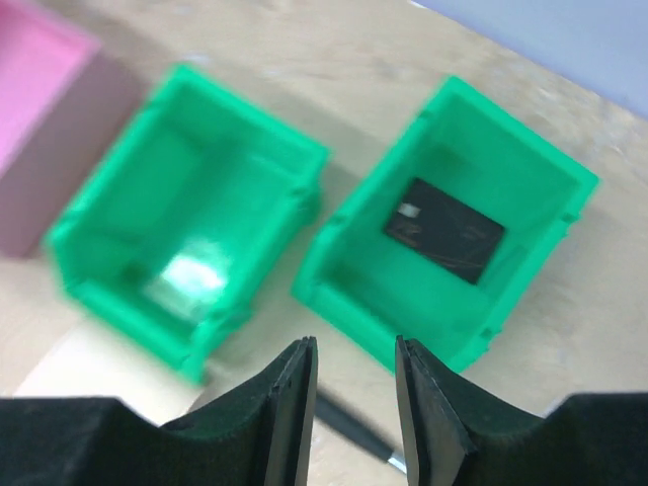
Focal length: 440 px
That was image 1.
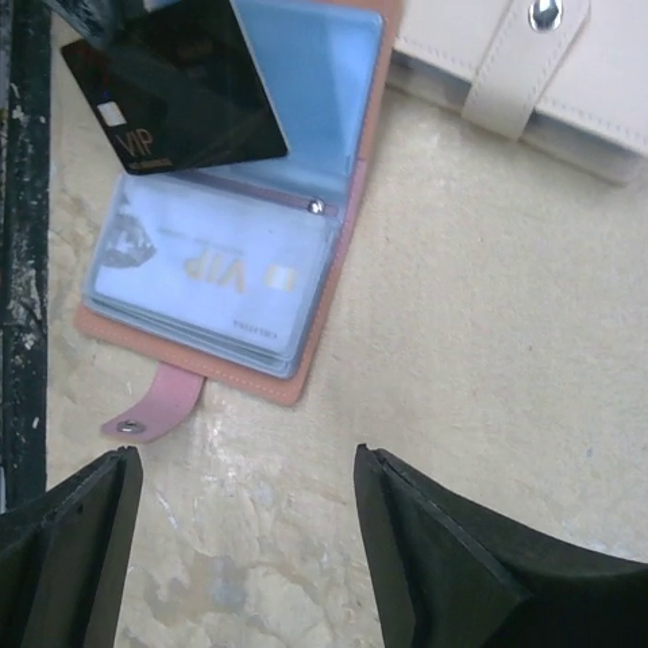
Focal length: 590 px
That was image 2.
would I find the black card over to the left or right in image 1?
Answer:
right
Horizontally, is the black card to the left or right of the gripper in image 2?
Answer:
left
